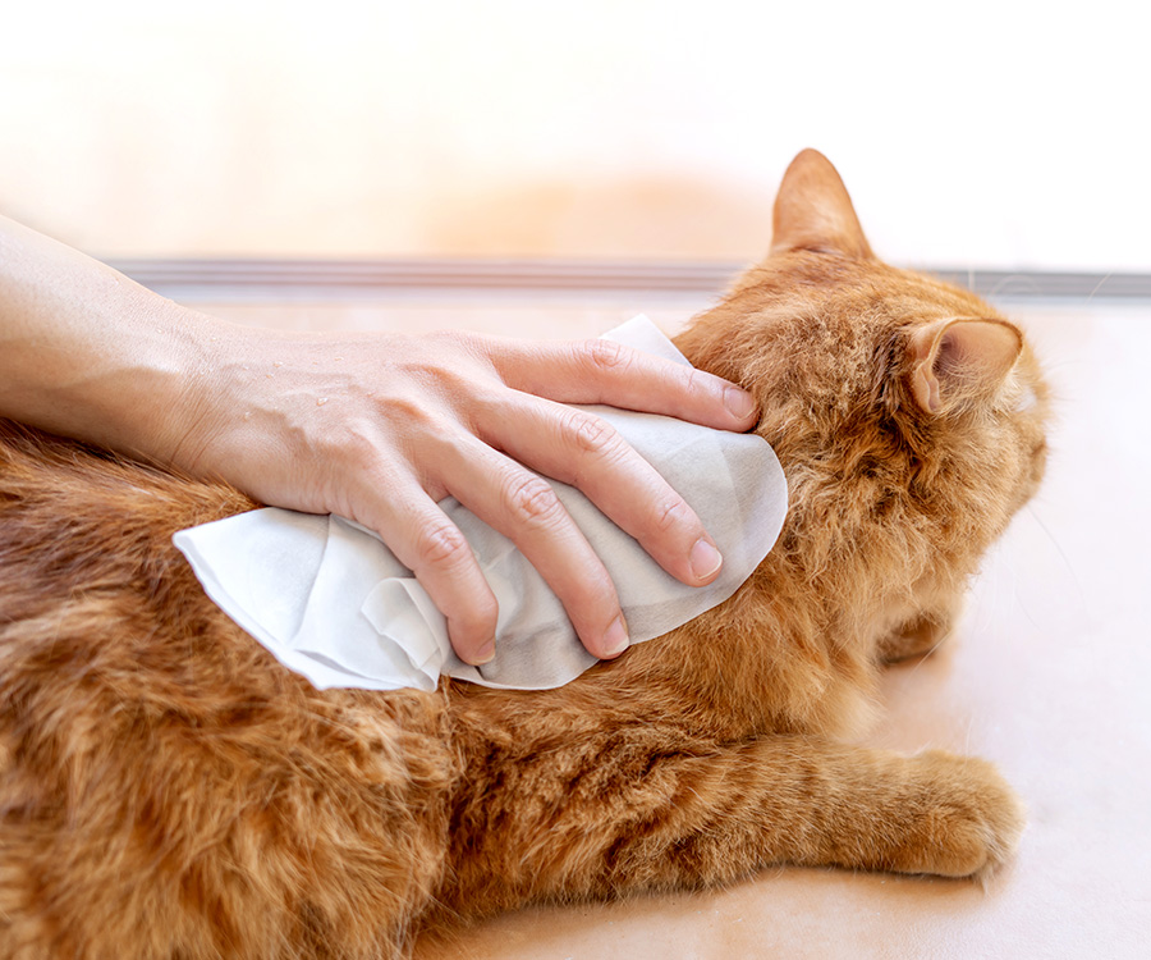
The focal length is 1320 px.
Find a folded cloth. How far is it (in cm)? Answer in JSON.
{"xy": [537, 644], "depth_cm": 41.1}
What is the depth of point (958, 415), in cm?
43.5
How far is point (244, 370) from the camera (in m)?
0.432
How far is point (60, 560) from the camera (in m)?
0.390
